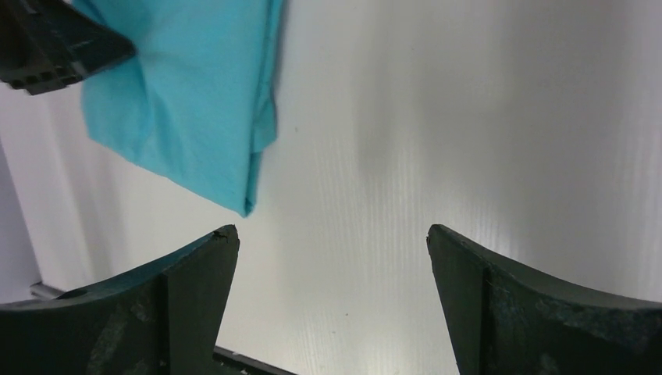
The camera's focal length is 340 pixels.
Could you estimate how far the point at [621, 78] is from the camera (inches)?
Approx. 7.4 inches
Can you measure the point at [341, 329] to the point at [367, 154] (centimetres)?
Approx. 17.5 centimetres
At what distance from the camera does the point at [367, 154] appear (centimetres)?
Approx. 27.2 centimetres
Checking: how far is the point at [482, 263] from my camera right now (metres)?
Approx. 0.097 metres
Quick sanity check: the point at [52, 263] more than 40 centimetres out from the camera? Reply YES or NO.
YES
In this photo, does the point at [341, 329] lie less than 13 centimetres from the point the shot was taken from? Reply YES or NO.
NO
